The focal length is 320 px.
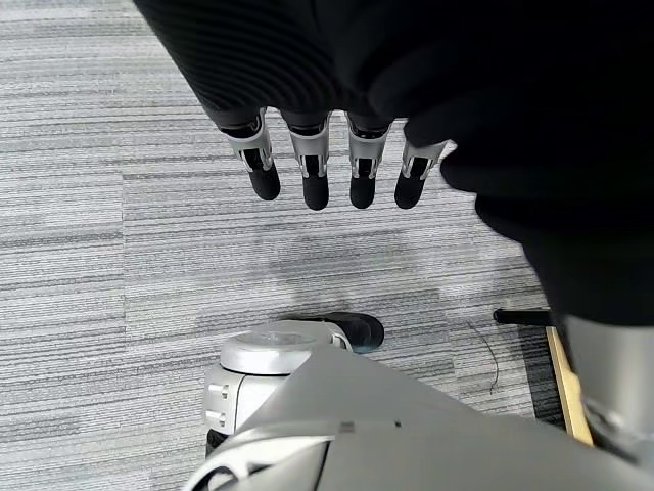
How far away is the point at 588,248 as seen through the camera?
0.203ft

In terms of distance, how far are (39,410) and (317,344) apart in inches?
19.23

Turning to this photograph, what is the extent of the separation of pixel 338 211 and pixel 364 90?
1.714 feet

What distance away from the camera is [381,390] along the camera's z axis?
0.481ft

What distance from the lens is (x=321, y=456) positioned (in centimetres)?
9.2

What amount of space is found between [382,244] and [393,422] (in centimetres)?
49.1

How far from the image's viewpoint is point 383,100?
0.068 m

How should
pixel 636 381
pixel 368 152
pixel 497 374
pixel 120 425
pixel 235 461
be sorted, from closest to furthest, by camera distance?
pixel 636 381
pixel 235 461
pixel 368 152
pixel 120 425
pixel 497 374

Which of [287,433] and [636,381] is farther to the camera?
[287,433]

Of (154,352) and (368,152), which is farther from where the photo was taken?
(154,352)

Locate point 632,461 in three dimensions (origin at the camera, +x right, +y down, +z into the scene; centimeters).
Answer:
(8.2, 5.4, 8.6)

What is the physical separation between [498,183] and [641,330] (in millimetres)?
48

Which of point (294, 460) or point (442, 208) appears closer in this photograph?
point (294, 460)

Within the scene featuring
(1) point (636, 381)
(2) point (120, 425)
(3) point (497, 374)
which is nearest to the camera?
(1) point (636, 381)

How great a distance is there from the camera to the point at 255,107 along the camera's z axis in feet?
0.325

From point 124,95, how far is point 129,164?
13.3cm

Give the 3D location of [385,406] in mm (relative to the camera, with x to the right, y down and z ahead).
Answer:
(20, 56, 125)

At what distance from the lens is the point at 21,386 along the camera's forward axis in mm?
474

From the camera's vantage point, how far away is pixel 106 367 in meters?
0.493

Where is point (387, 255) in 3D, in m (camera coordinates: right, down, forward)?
(0.098, -0.016, 0.583)

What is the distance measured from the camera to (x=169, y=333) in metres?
0.511

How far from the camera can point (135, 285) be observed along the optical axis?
1.696 feet
